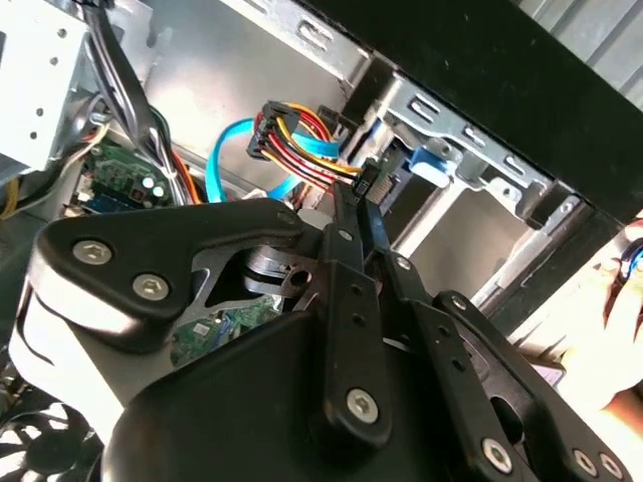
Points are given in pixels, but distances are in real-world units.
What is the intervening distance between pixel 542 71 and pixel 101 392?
157 mm

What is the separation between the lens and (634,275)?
35.9 centimetres

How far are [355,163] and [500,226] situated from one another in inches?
3.74

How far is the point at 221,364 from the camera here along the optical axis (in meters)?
0.068

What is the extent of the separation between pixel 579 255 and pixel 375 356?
0.463ft

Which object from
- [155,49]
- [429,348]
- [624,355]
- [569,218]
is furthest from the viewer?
[624,355]

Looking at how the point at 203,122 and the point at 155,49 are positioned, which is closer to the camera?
the point at 155,49

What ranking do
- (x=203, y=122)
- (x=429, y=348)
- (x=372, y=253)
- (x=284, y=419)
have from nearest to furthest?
(x=284, y=419) < (x=429, y=348) < (x=372, y=253) < (x=203, y=122)

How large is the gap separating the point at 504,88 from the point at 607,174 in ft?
0.193

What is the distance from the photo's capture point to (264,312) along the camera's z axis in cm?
37.5

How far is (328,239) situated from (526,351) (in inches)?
16.55

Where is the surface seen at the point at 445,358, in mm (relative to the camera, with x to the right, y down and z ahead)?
(27, 26, 85)

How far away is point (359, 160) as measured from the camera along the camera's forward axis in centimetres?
19.5

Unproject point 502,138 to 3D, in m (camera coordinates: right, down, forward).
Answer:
(0.068, -0.037, 0.147)

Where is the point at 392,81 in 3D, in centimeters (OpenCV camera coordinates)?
(2.5, -5.6, 14.0)

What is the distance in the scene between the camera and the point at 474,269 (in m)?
0.234

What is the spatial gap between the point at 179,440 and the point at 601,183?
0.175 metres

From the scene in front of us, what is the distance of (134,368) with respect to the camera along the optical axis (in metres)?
0.068

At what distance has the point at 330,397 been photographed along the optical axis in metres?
0.064

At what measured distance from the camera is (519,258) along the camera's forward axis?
0.592ft

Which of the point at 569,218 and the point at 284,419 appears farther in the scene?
the point at 569,218

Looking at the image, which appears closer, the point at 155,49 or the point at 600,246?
the point at 600,246

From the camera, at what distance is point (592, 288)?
1.274 ft
